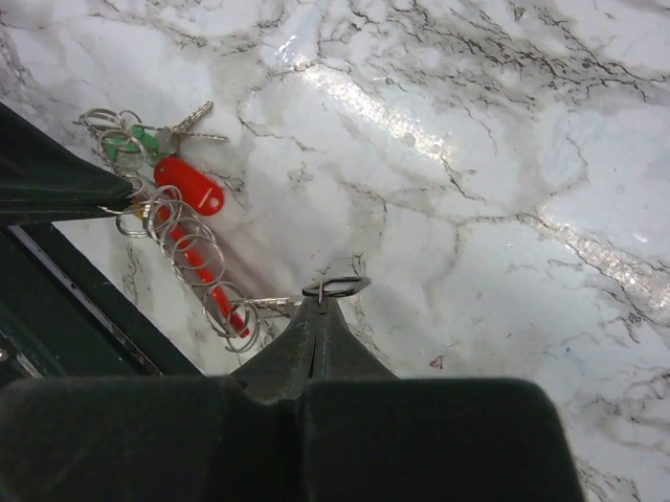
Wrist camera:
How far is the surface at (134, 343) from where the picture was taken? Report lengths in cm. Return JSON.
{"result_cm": 28.9}

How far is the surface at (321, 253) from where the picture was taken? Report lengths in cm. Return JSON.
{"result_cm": 23.9}

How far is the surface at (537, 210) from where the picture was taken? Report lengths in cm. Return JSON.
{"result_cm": 20.4}

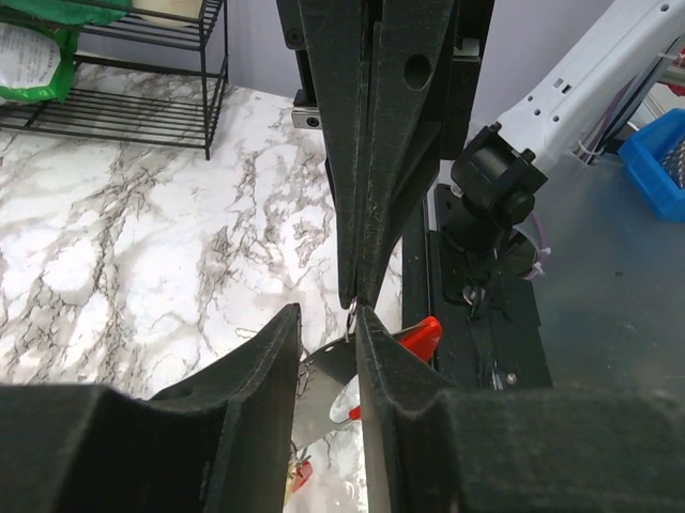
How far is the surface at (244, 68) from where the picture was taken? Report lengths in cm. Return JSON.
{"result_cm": 69.2}

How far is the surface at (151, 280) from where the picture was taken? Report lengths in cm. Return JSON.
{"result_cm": 41.3}

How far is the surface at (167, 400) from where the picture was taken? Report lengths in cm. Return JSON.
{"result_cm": 6.8}

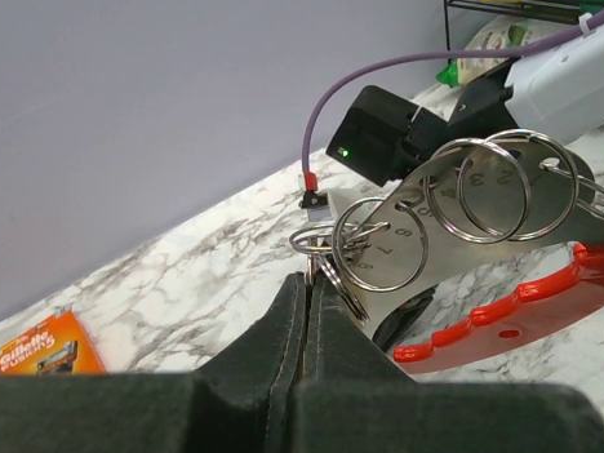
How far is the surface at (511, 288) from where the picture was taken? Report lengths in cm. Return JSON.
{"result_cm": 51.7}

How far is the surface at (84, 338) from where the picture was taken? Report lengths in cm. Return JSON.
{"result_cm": 62.6}

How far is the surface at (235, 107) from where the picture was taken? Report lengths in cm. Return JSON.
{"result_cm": 73.2}

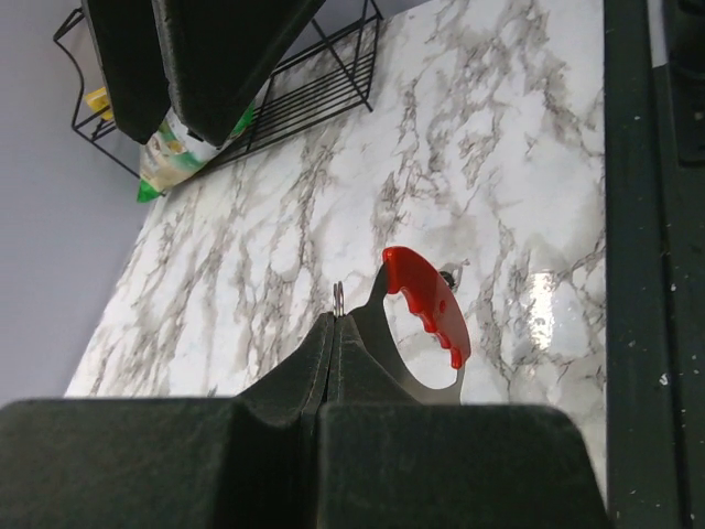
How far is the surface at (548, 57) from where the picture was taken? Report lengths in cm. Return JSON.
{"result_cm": 43.6}

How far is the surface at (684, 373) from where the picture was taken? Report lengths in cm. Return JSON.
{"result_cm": 26.6}

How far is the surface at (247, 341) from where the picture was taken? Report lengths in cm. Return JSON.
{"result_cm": 48.4}

